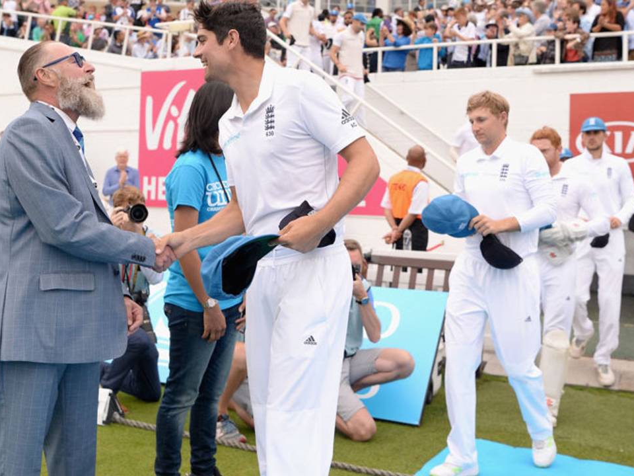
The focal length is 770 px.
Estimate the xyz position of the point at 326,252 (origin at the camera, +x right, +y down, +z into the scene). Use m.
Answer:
(0.04, 0.05, 2.93)

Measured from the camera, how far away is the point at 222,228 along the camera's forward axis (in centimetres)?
331

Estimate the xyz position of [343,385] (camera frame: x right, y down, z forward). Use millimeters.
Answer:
(192, 1088, 5712)

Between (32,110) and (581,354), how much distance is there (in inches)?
257

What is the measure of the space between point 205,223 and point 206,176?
2.07ft

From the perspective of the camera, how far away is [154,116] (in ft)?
49.6

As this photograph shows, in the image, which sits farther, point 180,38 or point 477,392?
point 180,38

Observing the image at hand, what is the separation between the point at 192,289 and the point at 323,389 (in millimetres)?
1181

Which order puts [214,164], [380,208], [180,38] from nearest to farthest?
[214,164] → [380,208] → [180,38]

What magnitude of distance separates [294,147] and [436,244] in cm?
971

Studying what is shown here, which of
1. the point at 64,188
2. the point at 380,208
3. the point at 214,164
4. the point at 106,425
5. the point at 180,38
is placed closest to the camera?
the point at 64,188

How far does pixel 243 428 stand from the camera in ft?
18.9

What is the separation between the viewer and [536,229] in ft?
15.9

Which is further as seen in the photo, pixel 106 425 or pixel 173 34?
pixel 173 34

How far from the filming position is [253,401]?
3.14 meters

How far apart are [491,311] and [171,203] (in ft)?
6.88

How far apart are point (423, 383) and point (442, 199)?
2.03m

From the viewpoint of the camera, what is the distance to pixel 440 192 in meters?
12.5

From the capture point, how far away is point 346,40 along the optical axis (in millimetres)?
14375

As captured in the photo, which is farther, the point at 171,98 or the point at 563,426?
the point at 171,98

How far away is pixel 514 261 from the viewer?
182 inches

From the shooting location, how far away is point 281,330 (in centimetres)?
289

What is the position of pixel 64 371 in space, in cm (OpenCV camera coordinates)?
(-103, 54, 311)
